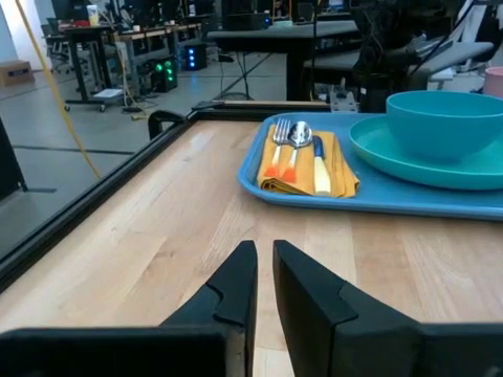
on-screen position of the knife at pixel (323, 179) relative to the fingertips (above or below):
above
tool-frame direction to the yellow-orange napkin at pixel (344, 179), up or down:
down
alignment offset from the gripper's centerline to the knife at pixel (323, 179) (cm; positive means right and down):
11, 8
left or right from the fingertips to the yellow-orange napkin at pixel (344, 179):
right
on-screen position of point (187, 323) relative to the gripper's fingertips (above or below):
below
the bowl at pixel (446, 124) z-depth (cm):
40
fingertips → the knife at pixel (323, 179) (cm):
34
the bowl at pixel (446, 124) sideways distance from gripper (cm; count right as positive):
25
